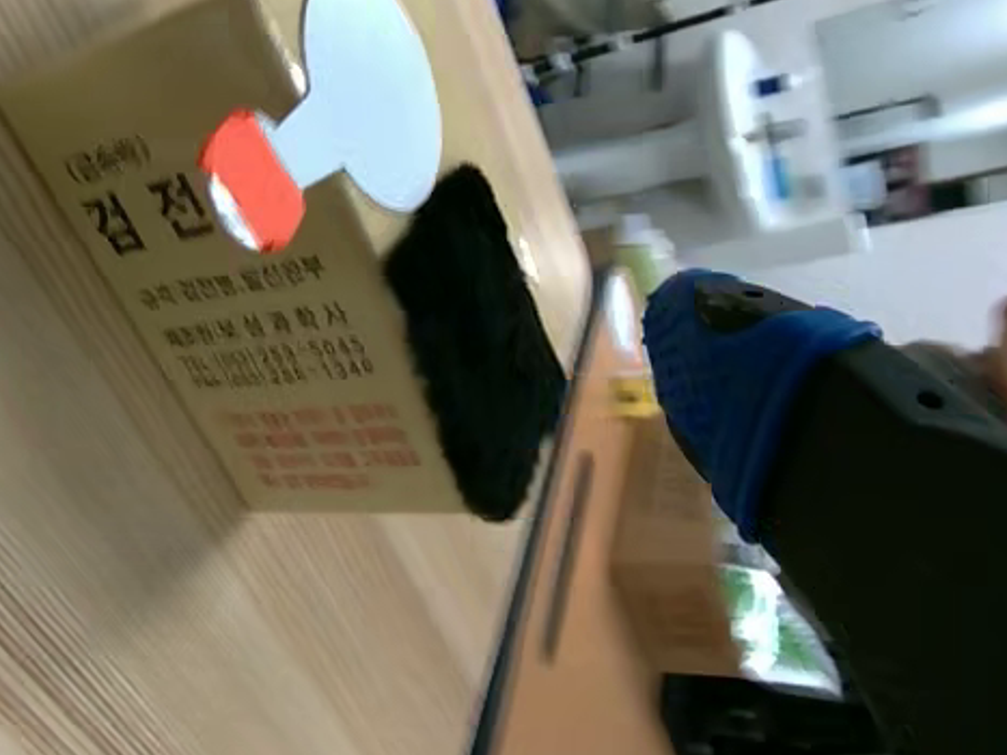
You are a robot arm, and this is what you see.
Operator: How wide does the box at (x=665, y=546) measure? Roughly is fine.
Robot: 3 inches
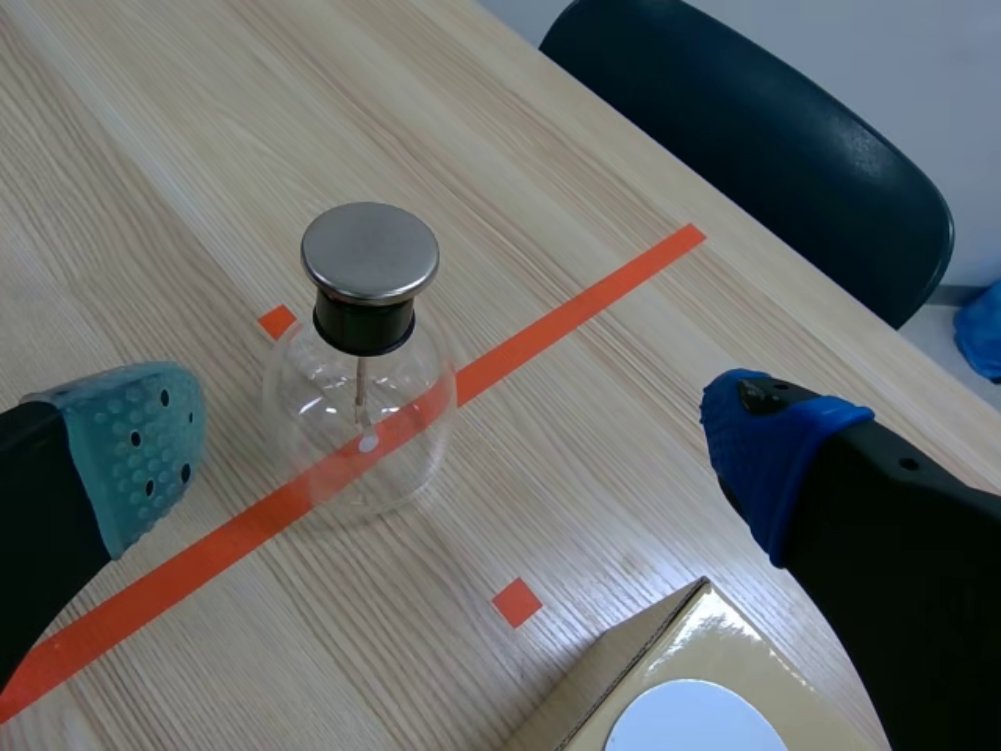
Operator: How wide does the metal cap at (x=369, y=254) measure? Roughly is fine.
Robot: 2 inches
